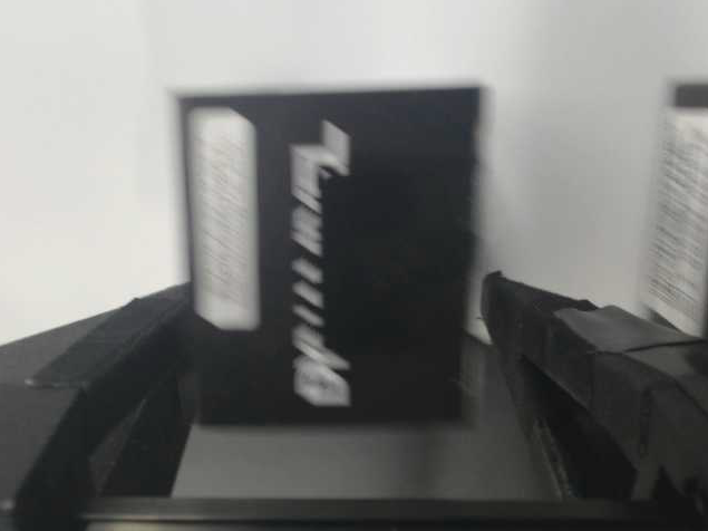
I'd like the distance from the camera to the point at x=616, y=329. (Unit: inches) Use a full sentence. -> The point at x=616, y=329 appears at a camera distance of 4.4 in.
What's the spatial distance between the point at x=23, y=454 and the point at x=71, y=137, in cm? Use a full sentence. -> From the point at x=23, y=454 to the point at x=71, y=137 it is 12.6 cm.
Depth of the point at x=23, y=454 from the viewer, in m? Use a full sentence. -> Measured from the camera, the point at x=23, y=454 is 0.074 m away.
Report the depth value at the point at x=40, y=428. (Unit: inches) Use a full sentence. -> The point at x=40, y=428 is at a depth of 3.1 in.
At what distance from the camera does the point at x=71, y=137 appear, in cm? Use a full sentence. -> From the lens, the point at x=71, y=137 is about 18.3 cm away.
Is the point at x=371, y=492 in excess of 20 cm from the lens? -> Yes
